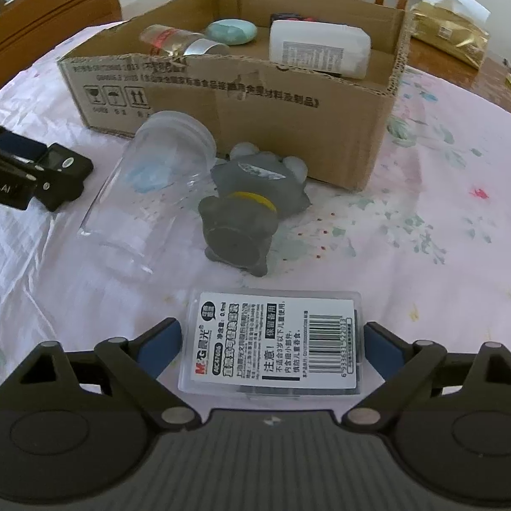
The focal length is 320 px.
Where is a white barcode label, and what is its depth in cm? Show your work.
Location: (272, 342)
Opposite edges: (271, 387), (275, 296)
Apparent size = sqrt((275 - 271)^2 + (387 - 296)^2) = 91 px
Physical size: about 4.3 cm
Distance from the camera = focal length * physical size / apparent size = 320 * 4.3 / 91 = 15.1 cm
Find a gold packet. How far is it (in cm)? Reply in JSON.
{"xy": [451, 33], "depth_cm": 31.9}
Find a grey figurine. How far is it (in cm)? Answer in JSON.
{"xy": [249, 211], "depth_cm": 14.6}
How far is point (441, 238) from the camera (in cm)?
18.2
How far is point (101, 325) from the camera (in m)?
0.151
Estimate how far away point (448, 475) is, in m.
0.035
